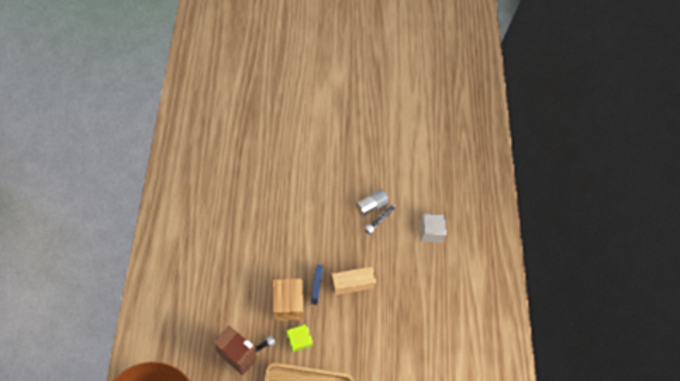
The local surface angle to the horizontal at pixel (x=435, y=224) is 0 deg.
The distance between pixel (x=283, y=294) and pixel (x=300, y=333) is 6.5 centimeters.
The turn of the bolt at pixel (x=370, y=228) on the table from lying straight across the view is 46 deg.
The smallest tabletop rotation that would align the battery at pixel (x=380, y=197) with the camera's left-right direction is 32 deg.
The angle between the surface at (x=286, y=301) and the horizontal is 0 deg.
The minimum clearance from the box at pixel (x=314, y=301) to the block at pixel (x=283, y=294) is 1.4 centimeters.
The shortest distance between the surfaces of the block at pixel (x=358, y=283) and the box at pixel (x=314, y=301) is 1.5 centimeters.
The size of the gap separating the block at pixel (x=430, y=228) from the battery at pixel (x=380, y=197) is 6.0 centimeters.
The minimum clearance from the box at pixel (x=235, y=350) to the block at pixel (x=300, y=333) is 5.4 centimeters.
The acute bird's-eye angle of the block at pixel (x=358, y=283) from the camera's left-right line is 13 deg.
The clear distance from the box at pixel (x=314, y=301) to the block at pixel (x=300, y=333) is 3.7 centimeters.
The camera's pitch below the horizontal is 63 deg.
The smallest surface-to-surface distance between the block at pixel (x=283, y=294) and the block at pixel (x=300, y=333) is 1.3 centimeters.
